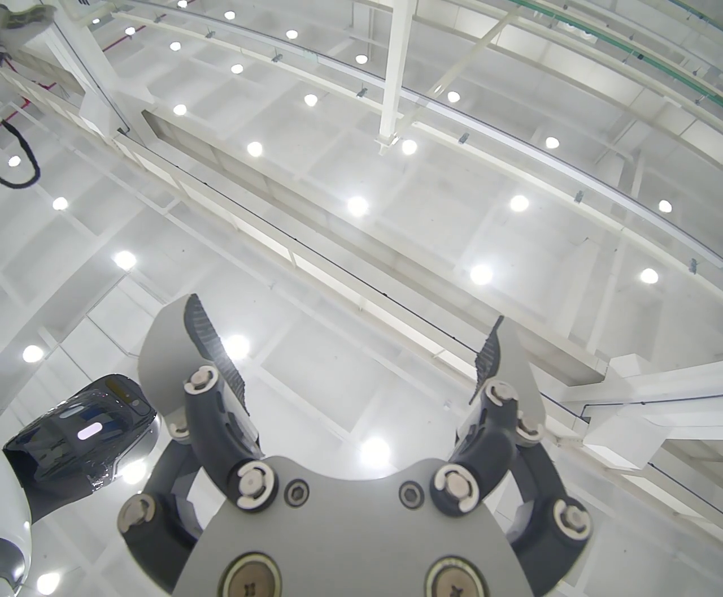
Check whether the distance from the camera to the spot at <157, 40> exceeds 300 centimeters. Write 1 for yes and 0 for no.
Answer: 1
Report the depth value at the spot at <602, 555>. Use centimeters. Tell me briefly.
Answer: The spot at <602, 555> has a depth from the camera of 283.6 centimeters.
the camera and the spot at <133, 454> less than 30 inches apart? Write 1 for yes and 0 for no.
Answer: 1
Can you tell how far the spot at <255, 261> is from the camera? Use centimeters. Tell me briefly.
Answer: The spot at <255, 261> appears at a camera distance of 469.2 centimeters.
